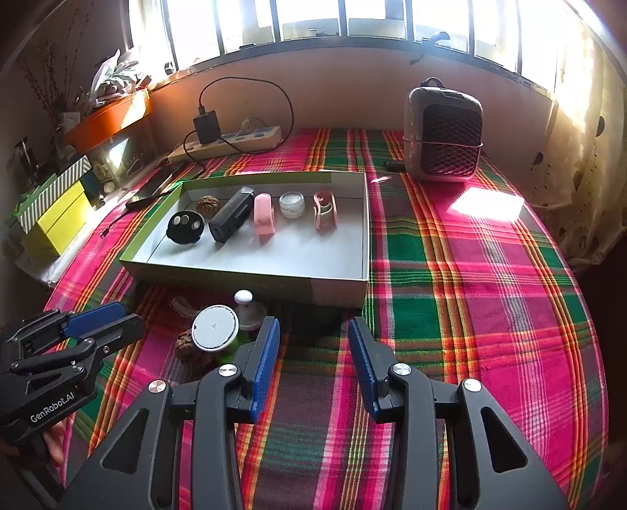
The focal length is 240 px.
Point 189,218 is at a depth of 24cm.
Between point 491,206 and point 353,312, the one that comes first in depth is point 353,312.
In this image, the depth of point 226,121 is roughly 49cm.
